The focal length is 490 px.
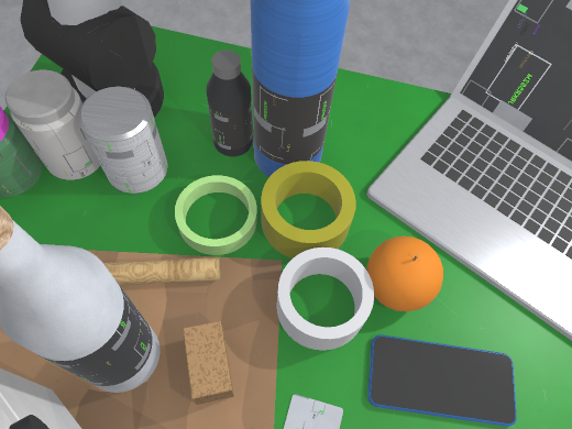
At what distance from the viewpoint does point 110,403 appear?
483 millimetres

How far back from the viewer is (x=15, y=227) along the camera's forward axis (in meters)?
0.265

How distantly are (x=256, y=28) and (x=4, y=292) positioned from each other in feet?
0.955

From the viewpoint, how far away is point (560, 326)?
1.738 ft

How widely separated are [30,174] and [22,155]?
2.9cm

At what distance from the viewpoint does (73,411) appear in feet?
1.568

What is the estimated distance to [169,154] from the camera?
24.79 inches

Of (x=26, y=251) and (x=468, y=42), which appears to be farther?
(x=468, y=42)

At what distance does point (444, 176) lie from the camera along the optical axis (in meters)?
0.619

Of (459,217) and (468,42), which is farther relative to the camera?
(468,42)

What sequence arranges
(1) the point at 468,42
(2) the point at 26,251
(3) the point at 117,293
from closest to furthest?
(2) the point at 26,251 → (3) the point at 117,293 → (1) the point at 468,42

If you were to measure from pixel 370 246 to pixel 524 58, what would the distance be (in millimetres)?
315

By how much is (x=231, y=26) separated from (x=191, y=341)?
150.1 cm

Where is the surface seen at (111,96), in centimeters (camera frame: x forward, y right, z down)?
(52.9, -18.5, -12.5)

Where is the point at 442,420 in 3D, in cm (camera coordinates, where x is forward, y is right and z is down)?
(48.8, 16.1, 21.2)

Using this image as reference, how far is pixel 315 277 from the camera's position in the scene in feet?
1.828

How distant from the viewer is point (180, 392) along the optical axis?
19.32 inches
